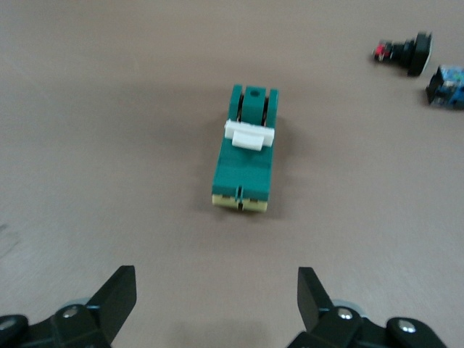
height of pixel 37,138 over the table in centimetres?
0.0

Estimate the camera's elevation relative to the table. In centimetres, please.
19.7

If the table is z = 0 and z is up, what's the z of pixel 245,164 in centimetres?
3.0

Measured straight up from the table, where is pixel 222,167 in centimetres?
2.9

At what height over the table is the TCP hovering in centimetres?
2.8

